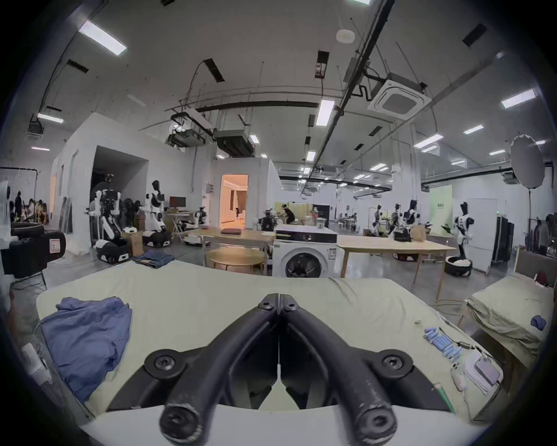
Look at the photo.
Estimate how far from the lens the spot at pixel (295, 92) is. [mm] 3487mm
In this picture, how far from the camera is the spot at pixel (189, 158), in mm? 5615mm
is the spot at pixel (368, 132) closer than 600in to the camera yep
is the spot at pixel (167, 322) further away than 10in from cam yep
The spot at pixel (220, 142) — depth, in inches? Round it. 199in
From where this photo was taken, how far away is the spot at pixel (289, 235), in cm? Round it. 147cm
